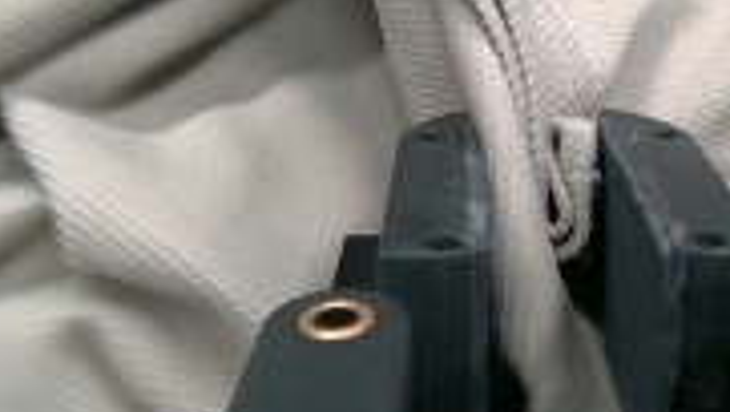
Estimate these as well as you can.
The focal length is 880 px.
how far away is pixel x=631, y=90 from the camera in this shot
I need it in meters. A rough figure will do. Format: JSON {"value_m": 0.13}
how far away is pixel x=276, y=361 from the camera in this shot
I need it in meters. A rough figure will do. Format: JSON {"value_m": 0.07}
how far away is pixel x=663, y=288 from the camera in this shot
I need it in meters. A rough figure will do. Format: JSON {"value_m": 0.08}
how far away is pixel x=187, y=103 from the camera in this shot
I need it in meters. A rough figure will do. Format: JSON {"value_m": 0.14}
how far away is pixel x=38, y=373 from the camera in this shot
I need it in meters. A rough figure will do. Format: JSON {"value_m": 0.12}
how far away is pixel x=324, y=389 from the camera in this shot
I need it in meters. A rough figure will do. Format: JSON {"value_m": 0.07}
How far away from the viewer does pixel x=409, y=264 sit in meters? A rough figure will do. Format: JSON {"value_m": 0.08}
